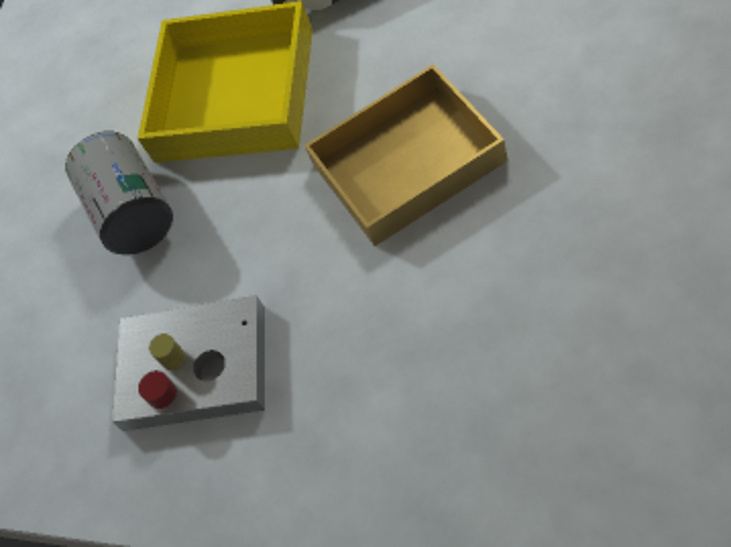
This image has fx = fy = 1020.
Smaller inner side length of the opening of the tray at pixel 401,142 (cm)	11.4 cm
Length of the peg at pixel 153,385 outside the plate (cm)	1.9 cm
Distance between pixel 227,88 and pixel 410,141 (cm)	22.5 cm
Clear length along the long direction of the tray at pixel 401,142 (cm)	14.3 cm
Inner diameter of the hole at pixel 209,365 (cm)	3.1 cm
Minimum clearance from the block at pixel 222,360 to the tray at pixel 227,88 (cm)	18.0 cm
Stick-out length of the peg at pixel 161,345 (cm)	2.7 cm
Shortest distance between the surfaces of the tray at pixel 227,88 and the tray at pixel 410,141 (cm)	2.8 cm
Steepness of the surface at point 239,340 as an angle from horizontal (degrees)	0°
